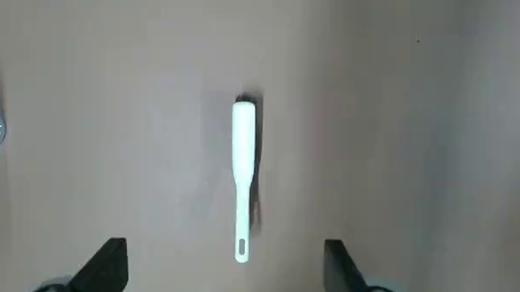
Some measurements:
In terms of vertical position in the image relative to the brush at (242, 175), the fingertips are further down.
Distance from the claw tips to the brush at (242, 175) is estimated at 42.3 cm.
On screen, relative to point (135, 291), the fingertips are higher.
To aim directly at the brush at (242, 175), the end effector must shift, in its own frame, down.
